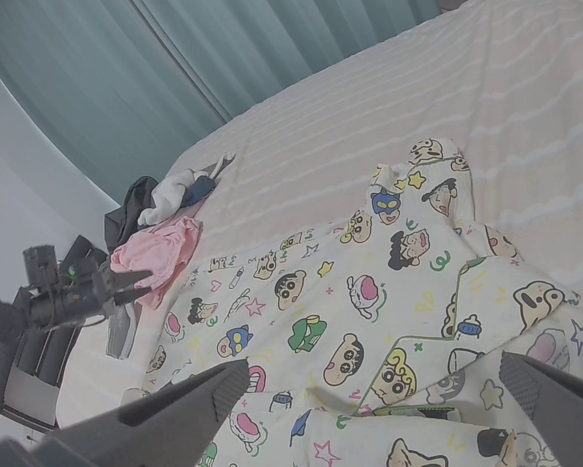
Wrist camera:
### what depth is the point at [546, 134] at
A) 77 mm
B) 207 mm
C) 126 mm
B

### Depth of the point at [380, 7] from the viewer?
A) 1023 mm
B) 1624 mm
A

### Calculate the distance from the point at [380, 7] to the point at [242, 443].
A) 2556 mm
B) 1616 mm
C) 1022 mm
D) 4042 mm
B

### How far from the camera would you say the point at [208, 404] is?
A) 73 mm
B) 51 mm
A

### please estimate depth for the point at [140, 82]
A) 1537 mm
B) 196 mm
C) 774 mm
D) 390 mm
A

### How do the point at [161, 113] and the point at [242, 443] compare, which is closer to the camera?
A) the point at [242, 443]
B) the point at [161, 113]
A

### how far between the point at [208, 404] and the point at [546, 134]
A) 388 mm
B) 270 mm
A

### the point at [150, 58] further than 3100 mm from cam
A) Yes
B) No
B

